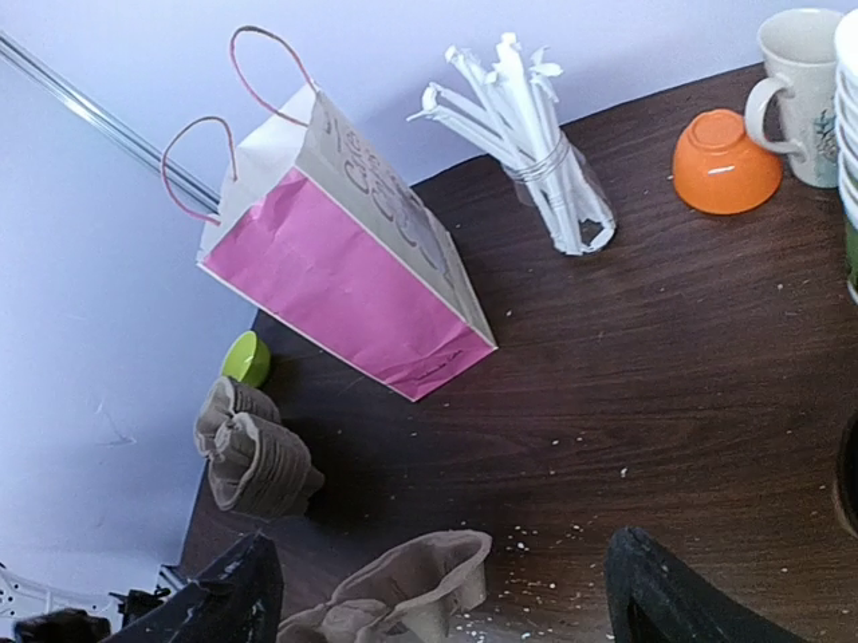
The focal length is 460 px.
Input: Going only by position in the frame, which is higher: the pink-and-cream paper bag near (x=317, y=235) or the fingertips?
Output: the pink-and-cream paper bag near (x=317, y=235)
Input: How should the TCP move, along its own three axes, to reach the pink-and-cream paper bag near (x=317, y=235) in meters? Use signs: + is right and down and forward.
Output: (-0.088, -0.016, 0.253)
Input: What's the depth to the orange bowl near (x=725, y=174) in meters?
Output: 0.333
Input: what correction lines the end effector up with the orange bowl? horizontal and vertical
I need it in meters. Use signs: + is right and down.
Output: (0.255, -0.072)
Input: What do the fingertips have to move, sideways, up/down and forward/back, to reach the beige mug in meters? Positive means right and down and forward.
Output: (0.316, -0.105, 0.241)
